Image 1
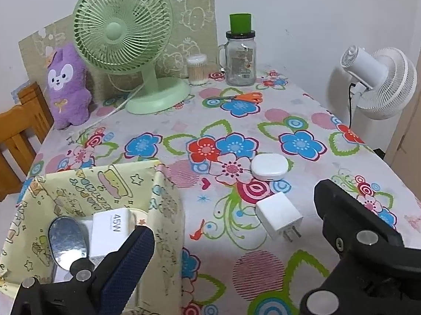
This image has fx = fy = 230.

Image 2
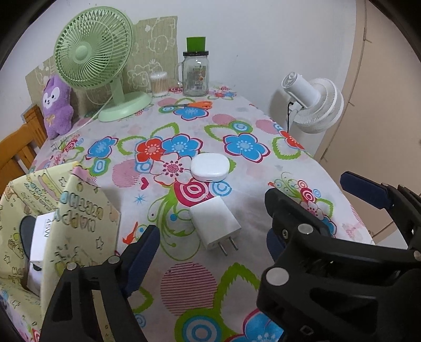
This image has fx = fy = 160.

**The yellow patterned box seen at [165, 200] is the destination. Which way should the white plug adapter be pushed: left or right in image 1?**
Left

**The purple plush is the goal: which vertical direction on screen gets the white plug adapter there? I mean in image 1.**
Up

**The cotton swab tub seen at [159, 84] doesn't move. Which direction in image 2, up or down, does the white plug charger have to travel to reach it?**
Up

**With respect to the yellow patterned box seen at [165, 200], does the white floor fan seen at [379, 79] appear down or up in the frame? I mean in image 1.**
Up

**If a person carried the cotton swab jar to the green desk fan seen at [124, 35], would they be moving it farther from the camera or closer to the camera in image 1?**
Closer

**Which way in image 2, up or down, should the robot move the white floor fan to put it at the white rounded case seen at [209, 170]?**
Down

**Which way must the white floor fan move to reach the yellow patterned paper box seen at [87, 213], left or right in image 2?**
Left

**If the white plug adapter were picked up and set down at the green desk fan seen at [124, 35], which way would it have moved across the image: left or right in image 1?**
Left

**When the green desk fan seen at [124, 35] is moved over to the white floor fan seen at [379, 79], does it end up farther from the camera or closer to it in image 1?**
Farther

